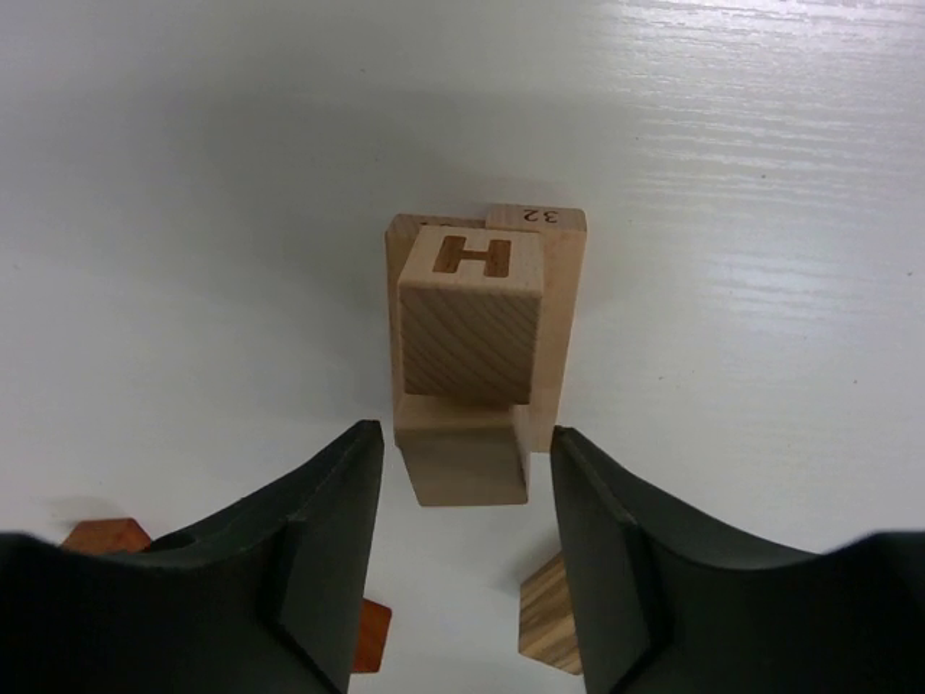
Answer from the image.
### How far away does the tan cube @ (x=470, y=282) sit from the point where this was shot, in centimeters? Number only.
11.6

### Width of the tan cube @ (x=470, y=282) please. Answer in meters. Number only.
0.029

